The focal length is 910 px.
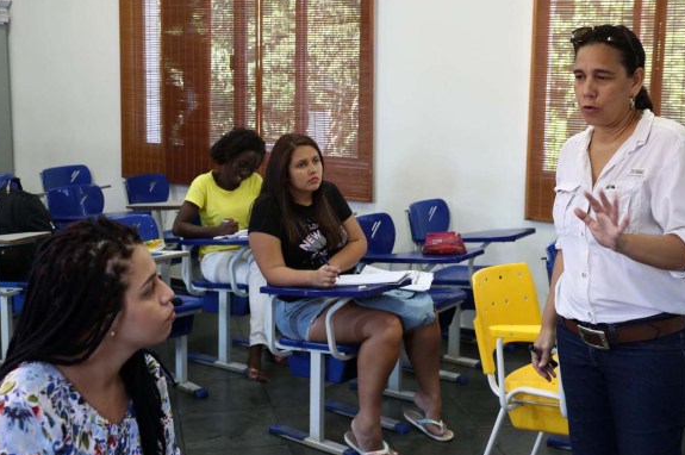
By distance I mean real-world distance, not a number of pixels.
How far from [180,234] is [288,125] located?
61.8 inches

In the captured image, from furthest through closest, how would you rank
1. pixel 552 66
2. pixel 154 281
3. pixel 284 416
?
pixel 552 66
pixel 284 416
pixel 154 281

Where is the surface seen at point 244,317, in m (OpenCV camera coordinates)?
(-0.66, 0.61, 6.18)

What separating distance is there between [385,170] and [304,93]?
78 cm

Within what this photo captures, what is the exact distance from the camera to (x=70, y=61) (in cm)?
733

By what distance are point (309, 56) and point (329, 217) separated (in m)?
2.34

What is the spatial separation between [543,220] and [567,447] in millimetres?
1756

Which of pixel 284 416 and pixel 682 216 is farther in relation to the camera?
pixel 284 416

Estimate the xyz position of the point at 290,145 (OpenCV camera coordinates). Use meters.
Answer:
(-0.22, -0.34, 3.80)

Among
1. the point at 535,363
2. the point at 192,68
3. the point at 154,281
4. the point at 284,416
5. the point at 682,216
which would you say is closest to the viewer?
the point at 154,281

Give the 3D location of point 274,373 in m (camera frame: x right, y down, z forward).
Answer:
(-0.36, 0.78, 4.86)

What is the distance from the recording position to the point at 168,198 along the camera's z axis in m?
6.70

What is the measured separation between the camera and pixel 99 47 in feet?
23.5

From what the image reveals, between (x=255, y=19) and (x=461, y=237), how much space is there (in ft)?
8.06

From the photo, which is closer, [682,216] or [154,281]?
[154,281]

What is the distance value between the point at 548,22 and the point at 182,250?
2.38 m

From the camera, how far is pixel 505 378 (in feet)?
9.86

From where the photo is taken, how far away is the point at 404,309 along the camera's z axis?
12.2 feet

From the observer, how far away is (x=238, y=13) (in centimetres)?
631

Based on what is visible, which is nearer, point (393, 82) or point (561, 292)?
point (561, 292)

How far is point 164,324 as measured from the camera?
1598 mm

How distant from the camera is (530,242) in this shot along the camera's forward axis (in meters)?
5.33

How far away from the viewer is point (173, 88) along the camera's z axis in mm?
6726
